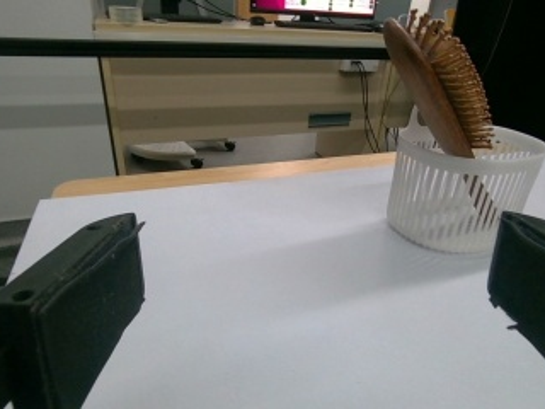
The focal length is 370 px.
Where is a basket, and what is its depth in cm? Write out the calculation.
Location: (453, 191)
Edges: (394, 176), (525, 197)
Size in pixels = √((525 - 394)² + (197 - 176)²) = 133 px
Actual size ≈ 11.4 cm
Distance = focal length × actual size / size in pixels = 370 × 11.4 / 133 = 31.7 cm
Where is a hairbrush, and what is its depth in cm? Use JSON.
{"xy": [428, 53], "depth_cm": 24.6}
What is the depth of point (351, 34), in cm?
150.8
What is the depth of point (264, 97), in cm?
149.2
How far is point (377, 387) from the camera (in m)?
0.21
